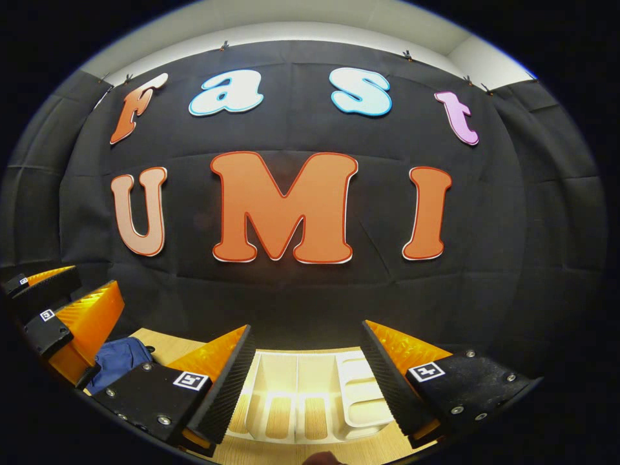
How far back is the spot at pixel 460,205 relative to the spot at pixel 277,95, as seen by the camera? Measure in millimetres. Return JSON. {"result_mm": 87}
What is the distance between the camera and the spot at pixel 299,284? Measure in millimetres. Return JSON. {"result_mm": 549}
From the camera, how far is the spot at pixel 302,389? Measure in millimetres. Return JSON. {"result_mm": 364}
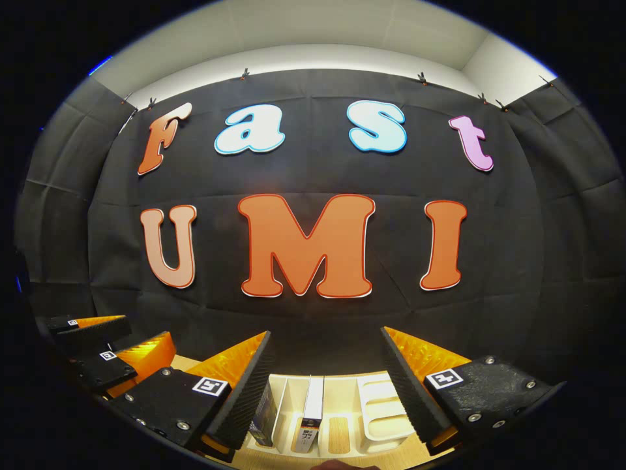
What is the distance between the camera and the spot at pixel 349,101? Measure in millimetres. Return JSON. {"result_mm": 594}
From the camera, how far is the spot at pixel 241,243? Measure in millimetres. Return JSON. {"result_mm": 564}
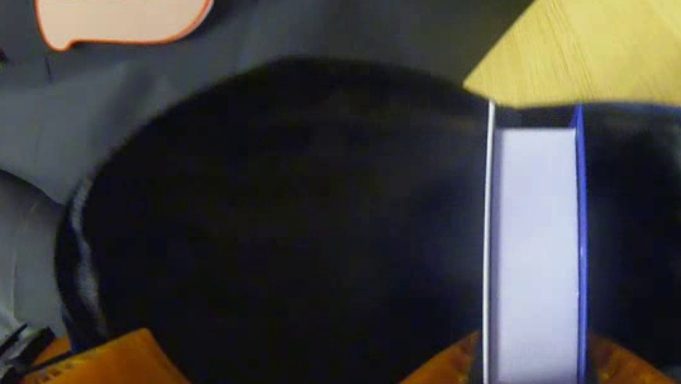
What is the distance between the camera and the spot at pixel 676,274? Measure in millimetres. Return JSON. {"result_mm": 172}
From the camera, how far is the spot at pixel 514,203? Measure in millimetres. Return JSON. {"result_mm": 130}
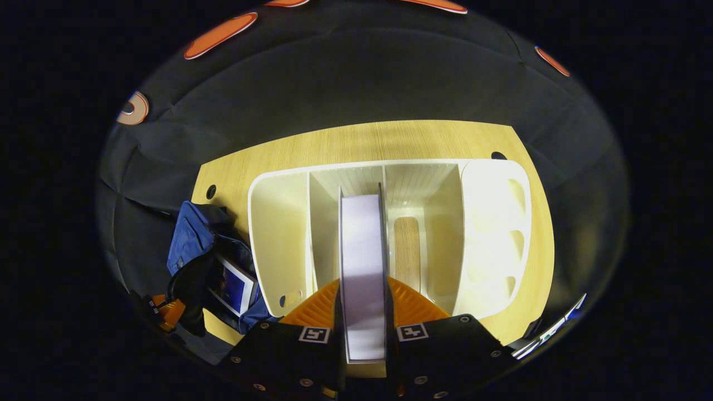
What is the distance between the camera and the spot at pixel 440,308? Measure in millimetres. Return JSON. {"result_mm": 84}
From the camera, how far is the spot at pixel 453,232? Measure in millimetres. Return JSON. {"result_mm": 191}
